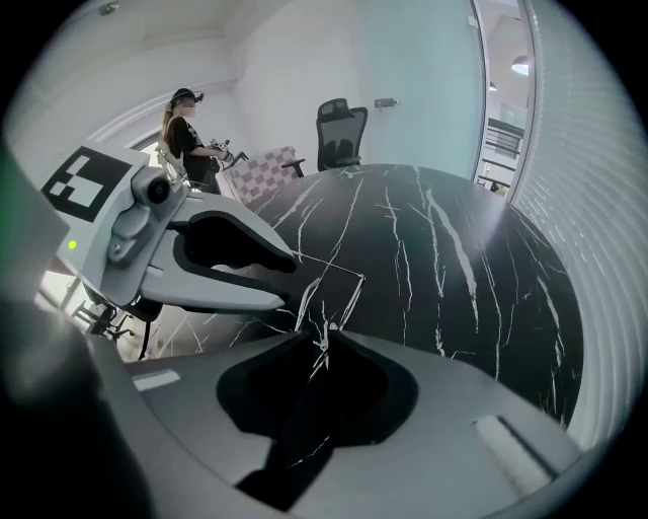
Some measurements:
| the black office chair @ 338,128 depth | 1.146 metres. |
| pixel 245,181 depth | 1.142 metres. |
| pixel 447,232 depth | 0.205 metres. |
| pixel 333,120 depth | 1.121 metres. |
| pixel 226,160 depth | 1.168 metres. |
